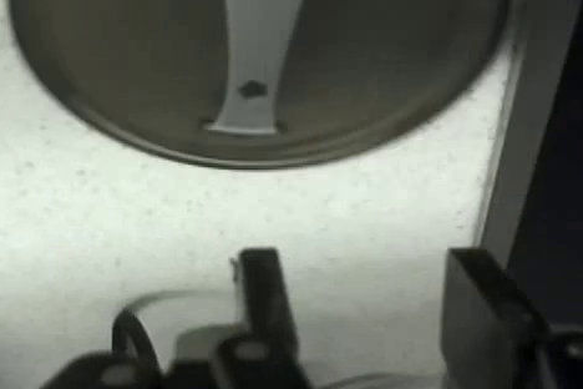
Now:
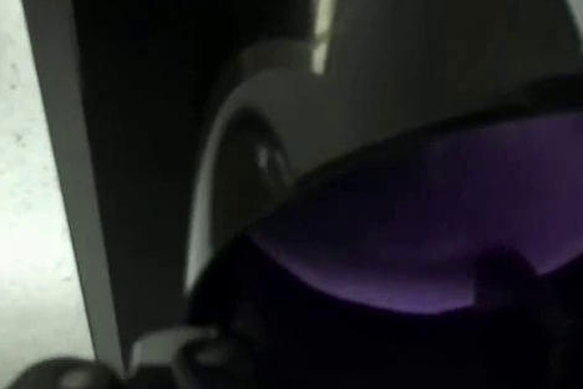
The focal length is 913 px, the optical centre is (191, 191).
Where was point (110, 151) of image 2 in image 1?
[581, 104]
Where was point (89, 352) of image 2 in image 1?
[451, 295]
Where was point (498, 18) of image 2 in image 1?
out of view
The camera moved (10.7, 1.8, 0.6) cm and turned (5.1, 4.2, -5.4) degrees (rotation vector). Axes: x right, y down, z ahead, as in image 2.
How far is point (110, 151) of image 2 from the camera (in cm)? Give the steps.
Same point in image 1: (581, 104)
Lens distortion: small
Without the rotation = (581, 104) rotated by (-5.1, -4.2, 5.4) degrees = (506, 220)
Disparity in x = 506 − 110 = 396 px
Pixels from centre = 506 − 191 = 315 px
Depth = (focal length × move right − pixels from centre × move ahead) / disparity = (913 × 10.7 − 315 × 0.6) / 396 = (9769.1 − 189) / 396 = 9580.1 / 396 = 24.2 cm
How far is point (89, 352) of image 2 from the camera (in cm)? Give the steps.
Same point in image 1: (451, 295)
Lens distortion: small
Without the rotation = (451, 295) rotated by (-5.1, -4.2, 5.4) degrees = (369, 397)
Disparity in x = 369 − 89 = 280 px
Pixels from centre = 369 − 191 = 178 px
Depth = (focal length × move right − pixels from centre × move ahead) / disparity = (913 × 10.7 − 178 × 0.6) / 280 = (9769.1 − 106.8) / 280 = 9662.3 / 280 = 34.5 cm
